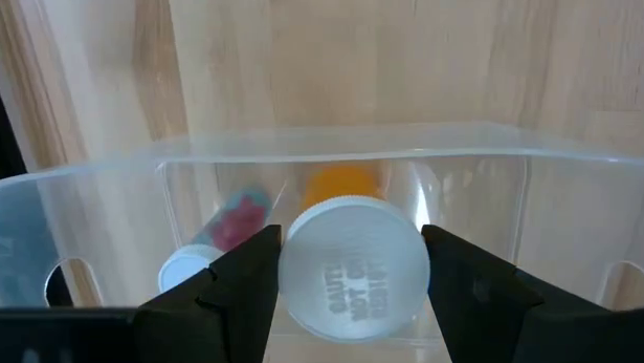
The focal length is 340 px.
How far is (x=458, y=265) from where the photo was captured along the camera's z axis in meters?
0.082

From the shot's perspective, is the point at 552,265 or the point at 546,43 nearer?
the point at 546,43

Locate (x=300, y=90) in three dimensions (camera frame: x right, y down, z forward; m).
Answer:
(-0.010, -0.040, 0.152)

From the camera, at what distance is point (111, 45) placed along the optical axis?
6.05 inches

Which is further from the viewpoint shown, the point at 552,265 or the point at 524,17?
the point at 552,265

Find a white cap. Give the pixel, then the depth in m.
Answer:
(354,267), 0.096 m

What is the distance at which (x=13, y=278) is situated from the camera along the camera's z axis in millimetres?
184

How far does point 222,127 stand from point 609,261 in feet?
0.660

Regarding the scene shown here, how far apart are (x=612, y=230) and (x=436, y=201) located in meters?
0.084

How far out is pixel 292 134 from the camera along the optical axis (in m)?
0.159

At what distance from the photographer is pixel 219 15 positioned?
0.144 m

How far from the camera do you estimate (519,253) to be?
16.9cm

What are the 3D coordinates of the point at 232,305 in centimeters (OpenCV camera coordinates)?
(-1.6, 2.3, 6.2)

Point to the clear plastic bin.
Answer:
[114,203]

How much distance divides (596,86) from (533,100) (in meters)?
0.024

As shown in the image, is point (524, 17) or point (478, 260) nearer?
point (478, 260)

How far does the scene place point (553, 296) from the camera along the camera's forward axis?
64 millimetres

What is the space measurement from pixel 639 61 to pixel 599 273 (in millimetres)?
101

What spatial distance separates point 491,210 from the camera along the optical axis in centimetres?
16.2
